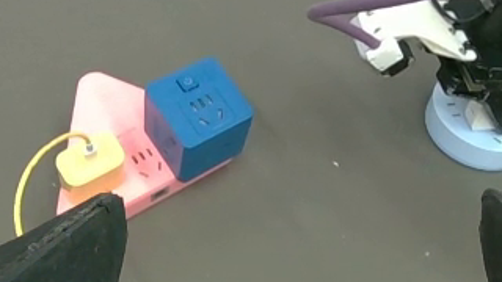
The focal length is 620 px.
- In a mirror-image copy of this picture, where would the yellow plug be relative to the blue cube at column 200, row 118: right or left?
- right
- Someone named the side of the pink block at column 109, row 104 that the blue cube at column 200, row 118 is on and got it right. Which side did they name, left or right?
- right
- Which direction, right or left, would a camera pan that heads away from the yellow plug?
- right
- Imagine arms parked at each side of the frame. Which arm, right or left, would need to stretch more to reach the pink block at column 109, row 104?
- right
